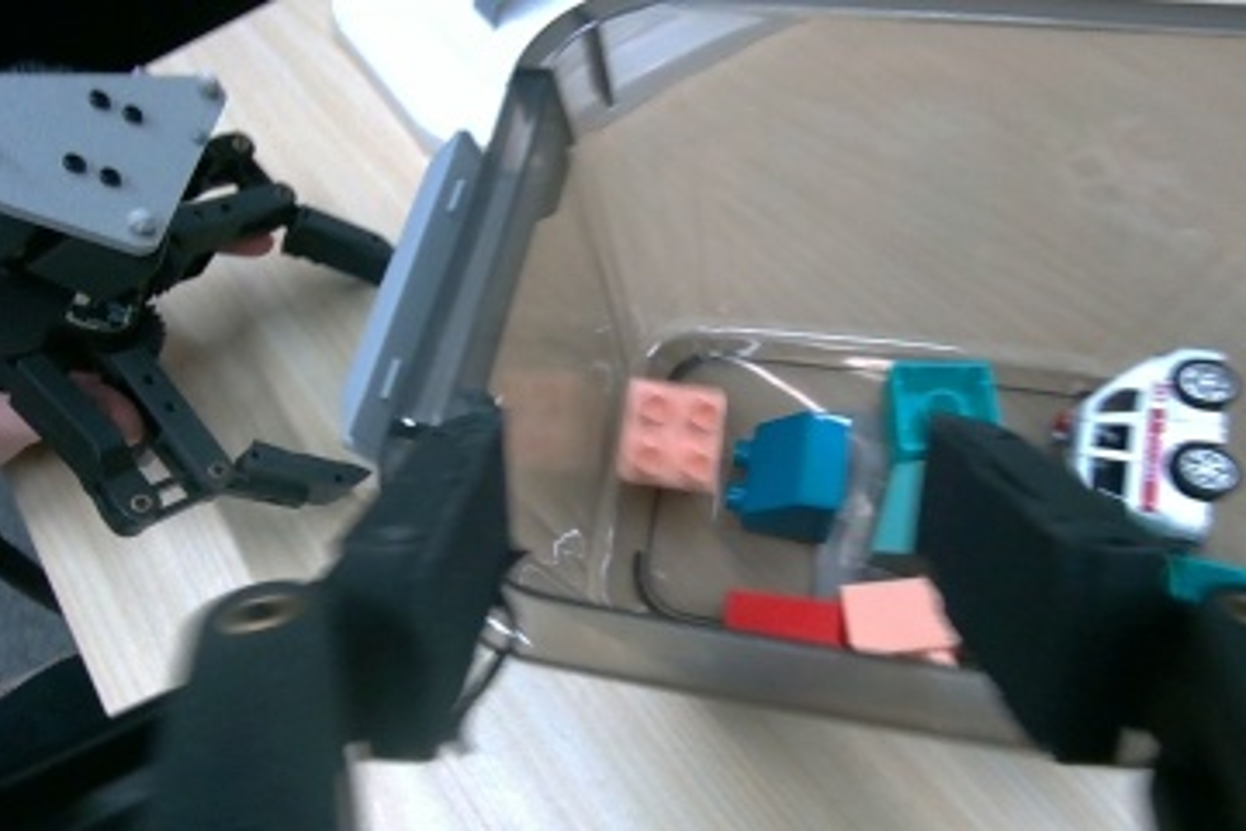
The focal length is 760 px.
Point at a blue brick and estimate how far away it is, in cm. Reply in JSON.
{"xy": [797, 472], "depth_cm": 22.6}
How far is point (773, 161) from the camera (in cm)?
22.8
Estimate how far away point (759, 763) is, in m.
0.22
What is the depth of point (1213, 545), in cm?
24.5
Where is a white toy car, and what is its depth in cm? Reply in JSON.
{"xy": [1164, 431], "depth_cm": 21.5}
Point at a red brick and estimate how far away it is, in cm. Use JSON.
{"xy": [783, 614], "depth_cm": 20.6}
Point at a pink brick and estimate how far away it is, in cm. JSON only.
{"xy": [673, 431], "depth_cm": 24.8}
